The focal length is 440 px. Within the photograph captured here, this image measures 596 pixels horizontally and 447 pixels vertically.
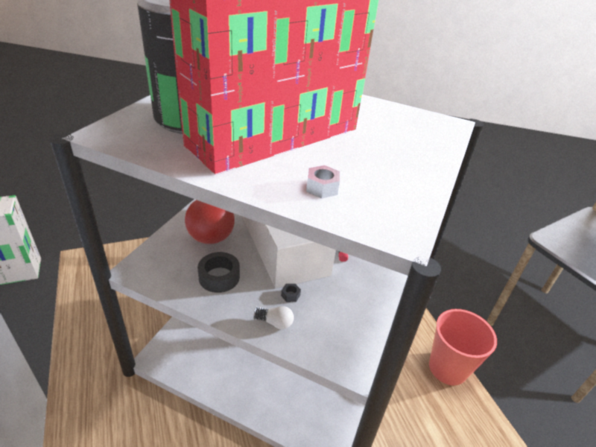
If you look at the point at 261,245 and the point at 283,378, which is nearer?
the point at 261,245

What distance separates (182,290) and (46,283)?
1.579 meters

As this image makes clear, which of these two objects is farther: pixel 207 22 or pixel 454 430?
pixel 454 430

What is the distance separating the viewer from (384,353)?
0.349 m

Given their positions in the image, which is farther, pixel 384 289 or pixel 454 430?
pixel 454 430

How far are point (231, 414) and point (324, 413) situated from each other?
121mm

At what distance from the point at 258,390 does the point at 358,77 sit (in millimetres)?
420

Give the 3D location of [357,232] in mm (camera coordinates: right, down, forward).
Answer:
(43, 6, 314)

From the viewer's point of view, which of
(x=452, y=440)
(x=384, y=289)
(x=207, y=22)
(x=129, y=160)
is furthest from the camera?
(x=452, y=440)

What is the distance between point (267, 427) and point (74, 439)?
0.777 feet

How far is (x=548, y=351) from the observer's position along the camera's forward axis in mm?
1699

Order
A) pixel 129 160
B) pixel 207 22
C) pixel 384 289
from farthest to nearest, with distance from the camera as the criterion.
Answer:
1. pixel 384 289
2. pixel 129 160
3. pixel 207 22

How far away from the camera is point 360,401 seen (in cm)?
41.1

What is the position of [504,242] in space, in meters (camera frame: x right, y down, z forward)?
(1.049, 0.096, 2.209)

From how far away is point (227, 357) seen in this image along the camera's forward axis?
624 millimetres

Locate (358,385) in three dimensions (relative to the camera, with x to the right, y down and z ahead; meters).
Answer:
(0.057, 0.153, 0.412)

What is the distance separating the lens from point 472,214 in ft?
7.814

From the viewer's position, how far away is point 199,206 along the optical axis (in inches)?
20.47

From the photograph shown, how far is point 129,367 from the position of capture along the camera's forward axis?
592 millimetres

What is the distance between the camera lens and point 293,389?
594 millimetres

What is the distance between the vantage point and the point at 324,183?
1.101 feet

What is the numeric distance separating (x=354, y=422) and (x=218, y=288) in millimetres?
258

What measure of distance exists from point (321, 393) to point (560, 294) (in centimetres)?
177.5
